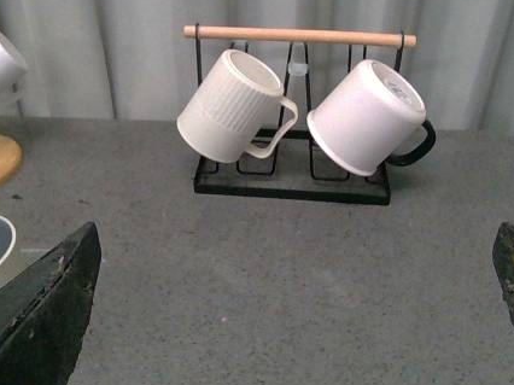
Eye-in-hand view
Input: What lateral offset separates the cup at 227,110 from the gripper's fingertips?
Output: Left by 30 mm
Input: How far in front of the end effector tip, along its axis, is the cup at 227,110?
Output: 347 mm
